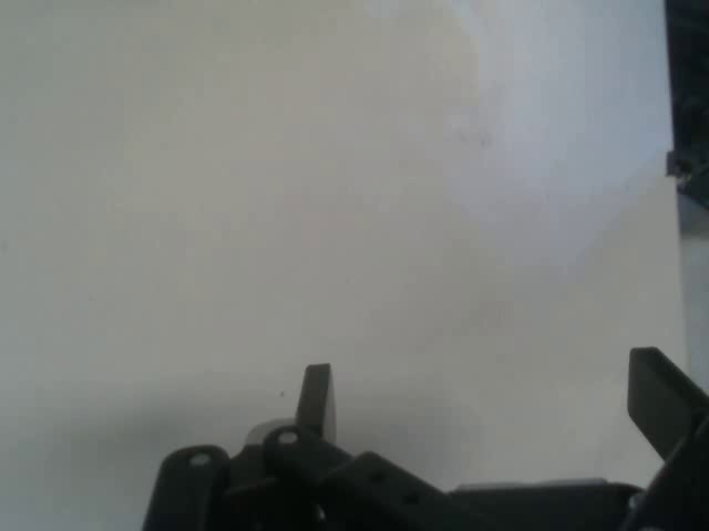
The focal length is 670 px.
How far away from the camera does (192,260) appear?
34.8 cm

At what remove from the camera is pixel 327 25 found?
340 millimetres

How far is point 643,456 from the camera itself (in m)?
0.365

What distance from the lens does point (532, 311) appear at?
35.6 cm

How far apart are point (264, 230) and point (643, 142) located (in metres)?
0.202

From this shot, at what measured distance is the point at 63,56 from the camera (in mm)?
337

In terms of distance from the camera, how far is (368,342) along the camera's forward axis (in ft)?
1.165

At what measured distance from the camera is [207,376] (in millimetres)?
353

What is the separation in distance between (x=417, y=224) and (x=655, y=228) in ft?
0.411

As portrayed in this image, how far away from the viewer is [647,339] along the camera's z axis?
1.181 feet

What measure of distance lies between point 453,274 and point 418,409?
75 mm

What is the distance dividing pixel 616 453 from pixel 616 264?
10.2 centimetres

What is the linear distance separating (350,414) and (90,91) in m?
0.213

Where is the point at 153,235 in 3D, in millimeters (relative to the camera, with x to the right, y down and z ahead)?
(-104, -15, 346)

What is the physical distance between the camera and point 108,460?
0.354m

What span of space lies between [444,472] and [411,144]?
0.176 metres

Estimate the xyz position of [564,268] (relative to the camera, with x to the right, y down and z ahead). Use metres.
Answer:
(0.110, 0.002, 0.355)

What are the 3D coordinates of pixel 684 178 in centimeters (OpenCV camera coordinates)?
(17.1, -4.5, 35.3)
